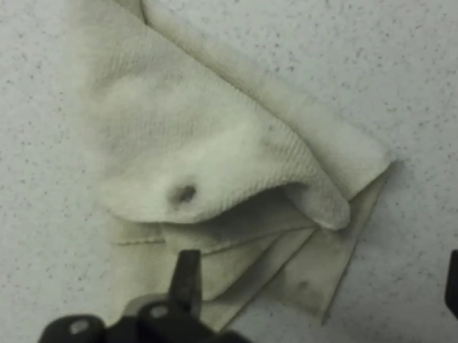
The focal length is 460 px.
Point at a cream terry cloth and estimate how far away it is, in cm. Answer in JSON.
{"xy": [244, 179], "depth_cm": 17.7}
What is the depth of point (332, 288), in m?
0.250
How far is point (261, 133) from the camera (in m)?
0.188
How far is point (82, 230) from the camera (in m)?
0.266
